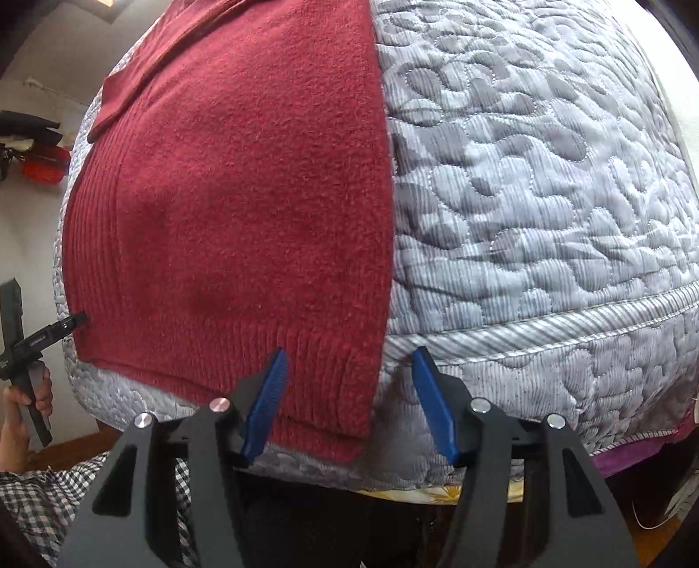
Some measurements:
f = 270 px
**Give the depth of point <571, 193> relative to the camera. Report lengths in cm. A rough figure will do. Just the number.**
18

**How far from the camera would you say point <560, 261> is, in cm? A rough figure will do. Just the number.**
19

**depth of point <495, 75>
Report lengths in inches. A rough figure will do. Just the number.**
8

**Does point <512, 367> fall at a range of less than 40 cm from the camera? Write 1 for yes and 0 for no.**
1

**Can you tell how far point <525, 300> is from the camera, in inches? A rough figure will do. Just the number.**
8

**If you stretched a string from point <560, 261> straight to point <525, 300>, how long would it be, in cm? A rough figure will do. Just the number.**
5

